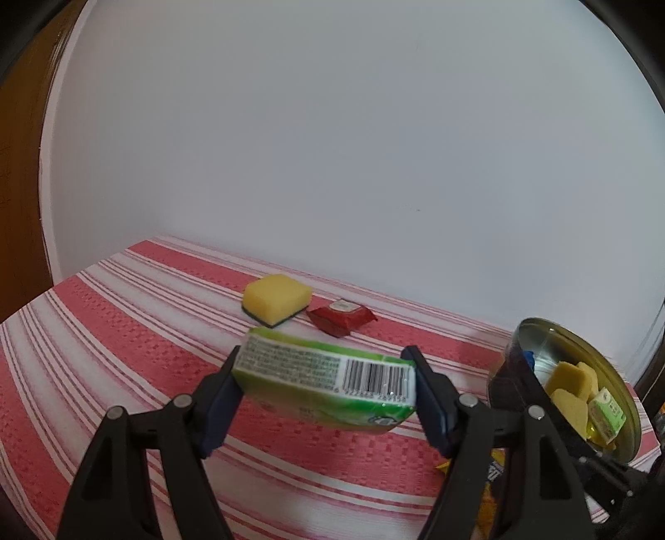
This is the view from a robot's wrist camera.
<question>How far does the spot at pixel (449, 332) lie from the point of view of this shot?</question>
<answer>366 mm</answer>
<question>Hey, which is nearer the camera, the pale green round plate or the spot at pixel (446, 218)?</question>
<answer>Not visible</answer>
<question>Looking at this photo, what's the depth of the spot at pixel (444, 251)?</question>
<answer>400 mm</answer>
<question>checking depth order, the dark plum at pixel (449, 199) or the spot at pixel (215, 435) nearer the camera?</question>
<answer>Not in the image</answer>
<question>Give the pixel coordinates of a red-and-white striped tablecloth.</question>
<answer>(125, 332)</answer>
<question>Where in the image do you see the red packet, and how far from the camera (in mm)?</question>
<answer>(342, 317), 298 mm</answer>
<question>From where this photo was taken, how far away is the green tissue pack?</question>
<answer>84 mm</answer>
